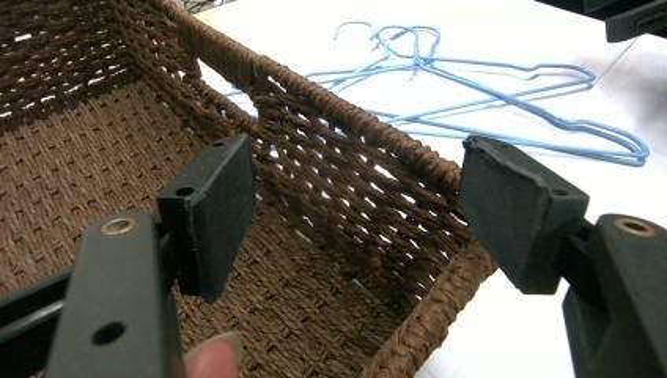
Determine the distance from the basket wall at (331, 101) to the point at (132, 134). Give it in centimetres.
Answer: 22.4 cm.
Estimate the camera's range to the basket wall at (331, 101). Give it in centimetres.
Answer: 15.6 cm.
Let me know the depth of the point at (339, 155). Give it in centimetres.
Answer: 16.9 cm.
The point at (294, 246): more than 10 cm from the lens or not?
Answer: Yes.
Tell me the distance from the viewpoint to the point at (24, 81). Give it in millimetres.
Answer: 297 mm.
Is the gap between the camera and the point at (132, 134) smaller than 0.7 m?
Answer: Yes.
